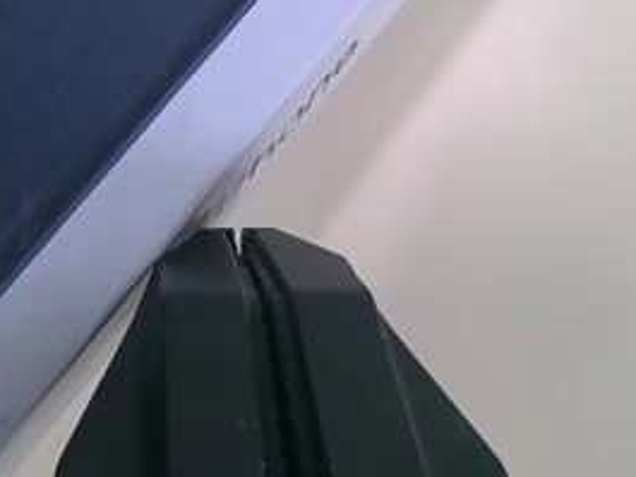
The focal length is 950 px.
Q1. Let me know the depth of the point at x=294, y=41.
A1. 9.7 cm.

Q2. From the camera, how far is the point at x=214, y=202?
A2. 9.6 cm.

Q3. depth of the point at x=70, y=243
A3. 8.8 cm.

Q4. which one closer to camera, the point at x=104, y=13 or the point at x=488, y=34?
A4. The point at x=104, y=13.

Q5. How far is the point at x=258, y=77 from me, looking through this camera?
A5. 9.5 cm.

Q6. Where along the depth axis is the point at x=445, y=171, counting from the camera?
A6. 14.8 cm.

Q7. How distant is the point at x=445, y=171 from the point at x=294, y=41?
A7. 5.6 cm.

